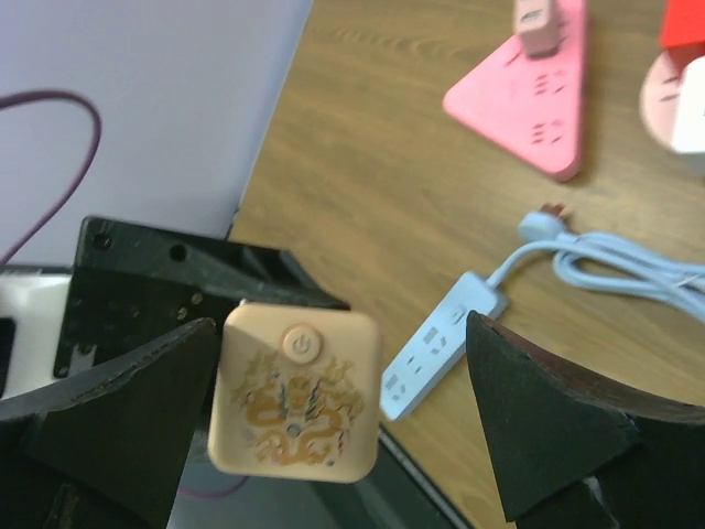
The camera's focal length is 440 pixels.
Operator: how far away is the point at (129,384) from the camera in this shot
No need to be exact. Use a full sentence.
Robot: The distance between the lens and the point at (129,384) is 9 cm.
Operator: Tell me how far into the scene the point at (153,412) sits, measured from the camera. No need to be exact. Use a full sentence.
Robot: The point at (153,412) appears at a camera distance of 10 cm.
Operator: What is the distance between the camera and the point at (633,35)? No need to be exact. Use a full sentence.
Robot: The point at (633,35) has a depth from the camera of 34 cm.
